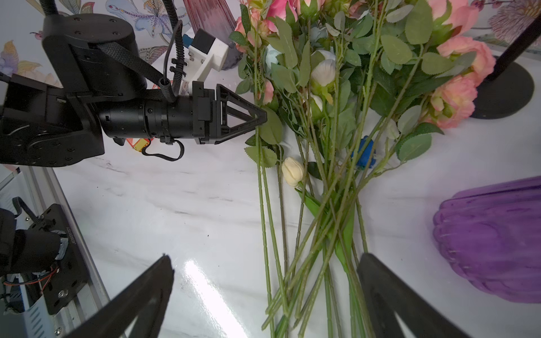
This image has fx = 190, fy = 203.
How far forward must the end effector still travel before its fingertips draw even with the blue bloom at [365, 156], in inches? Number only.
7.3
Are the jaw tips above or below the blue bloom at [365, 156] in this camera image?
Below.
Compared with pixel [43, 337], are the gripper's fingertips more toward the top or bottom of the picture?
Top.
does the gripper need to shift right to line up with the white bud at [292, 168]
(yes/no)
Yes.
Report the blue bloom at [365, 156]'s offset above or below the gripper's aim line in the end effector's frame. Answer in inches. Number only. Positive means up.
-1.1
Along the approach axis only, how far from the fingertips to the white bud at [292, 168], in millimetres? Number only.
190
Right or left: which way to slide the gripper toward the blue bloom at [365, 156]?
right
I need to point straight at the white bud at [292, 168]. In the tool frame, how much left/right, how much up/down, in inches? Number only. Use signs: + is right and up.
[1.6, -1.9]
